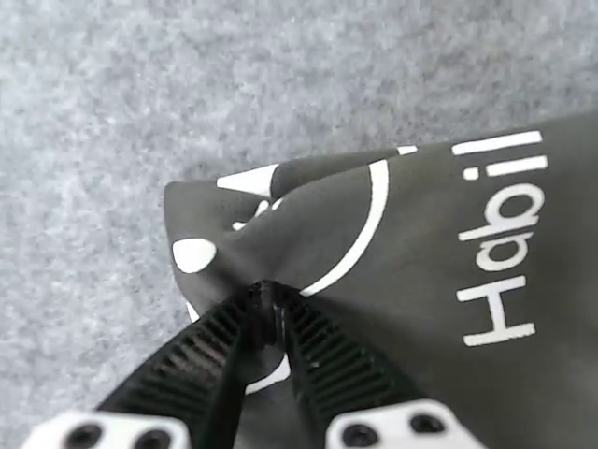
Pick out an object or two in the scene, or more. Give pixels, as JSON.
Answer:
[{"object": "black shirt", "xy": [420, 281]}]

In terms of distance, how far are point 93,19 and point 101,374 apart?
3.87 inches

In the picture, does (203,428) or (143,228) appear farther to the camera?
(143,228)

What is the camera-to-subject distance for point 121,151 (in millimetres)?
115

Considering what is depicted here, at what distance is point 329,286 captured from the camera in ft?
0.390

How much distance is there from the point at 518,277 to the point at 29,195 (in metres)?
0.136

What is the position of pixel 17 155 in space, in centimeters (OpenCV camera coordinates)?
(-7.3, -1.7, 11.4)

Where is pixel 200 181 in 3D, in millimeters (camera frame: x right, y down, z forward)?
(-24, -10, 115)

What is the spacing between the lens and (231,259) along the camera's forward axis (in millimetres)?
112

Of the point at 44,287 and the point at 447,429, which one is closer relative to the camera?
the point at 447,429

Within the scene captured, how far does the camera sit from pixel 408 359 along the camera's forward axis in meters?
0.125

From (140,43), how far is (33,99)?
32 millimetres

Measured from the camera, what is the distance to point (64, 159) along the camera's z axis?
0.375 ft

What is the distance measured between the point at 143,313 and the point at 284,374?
44 millimetres

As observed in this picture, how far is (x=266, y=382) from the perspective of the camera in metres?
0.123

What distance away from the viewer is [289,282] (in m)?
0.119

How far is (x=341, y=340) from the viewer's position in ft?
0.328

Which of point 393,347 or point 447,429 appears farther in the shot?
point 393,347
